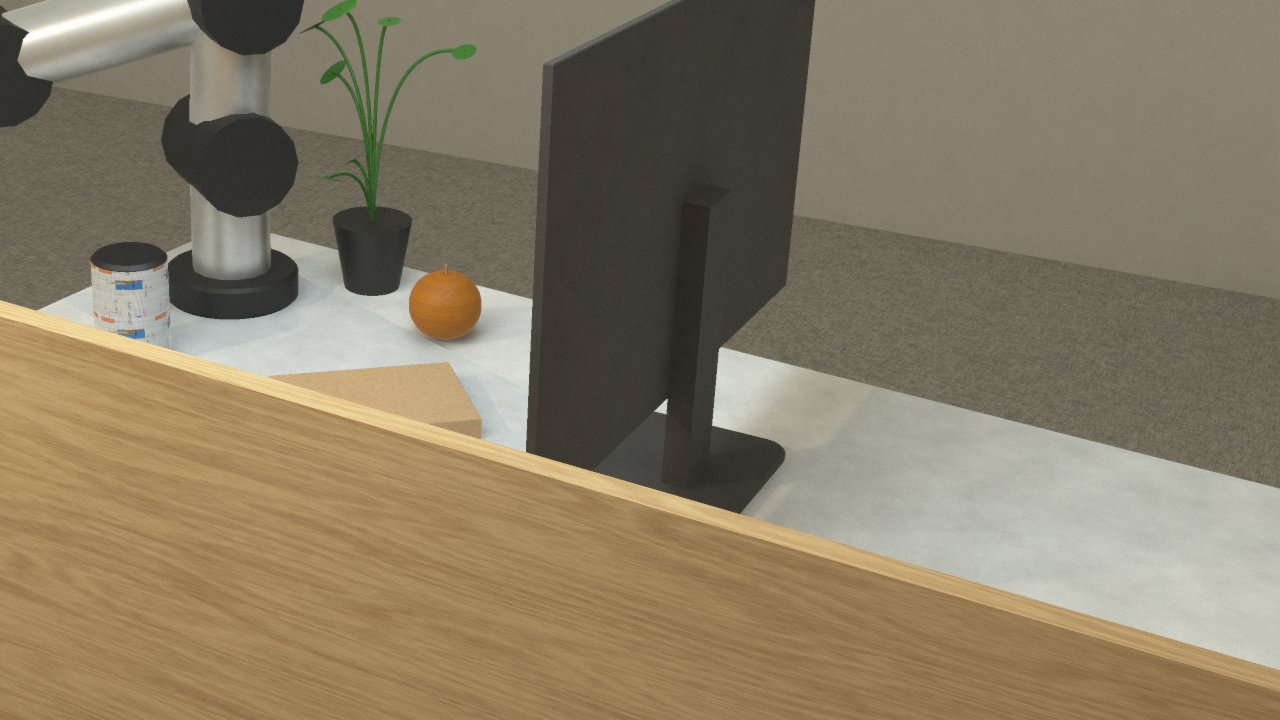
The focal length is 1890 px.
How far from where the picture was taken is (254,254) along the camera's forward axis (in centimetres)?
203.0

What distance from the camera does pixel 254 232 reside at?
2.021 m

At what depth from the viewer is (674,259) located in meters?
1.628

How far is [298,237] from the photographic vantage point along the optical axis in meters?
4.547

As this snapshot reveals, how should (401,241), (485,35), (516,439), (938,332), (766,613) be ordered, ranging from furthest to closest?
(485,35)
(938,332)
(401,241)
(516,439)
(766,613)

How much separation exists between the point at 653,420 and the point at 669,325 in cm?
20.6

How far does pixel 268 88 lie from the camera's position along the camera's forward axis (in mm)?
1980

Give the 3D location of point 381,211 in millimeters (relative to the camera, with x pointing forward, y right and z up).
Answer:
(2128, -291, 167)

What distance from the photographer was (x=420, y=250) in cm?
452.1

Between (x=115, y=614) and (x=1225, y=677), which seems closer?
(x=1225, y=677)

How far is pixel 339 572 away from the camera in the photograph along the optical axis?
1185mm

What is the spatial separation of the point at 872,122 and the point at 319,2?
5.101 ft

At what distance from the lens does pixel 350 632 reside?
119.9cm

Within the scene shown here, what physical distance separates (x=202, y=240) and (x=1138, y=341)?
2.779 meters

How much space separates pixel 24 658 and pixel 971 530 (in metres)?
0.816

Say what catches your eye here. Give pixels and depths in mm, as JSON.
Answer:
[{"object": "can", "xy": [132, 292], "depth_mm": 1857}]

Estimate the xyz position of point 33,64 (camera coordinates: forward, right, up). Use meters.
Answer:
(1.933, -0.619, 0.302)

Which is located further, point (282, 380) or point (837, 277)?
point (837, 277)
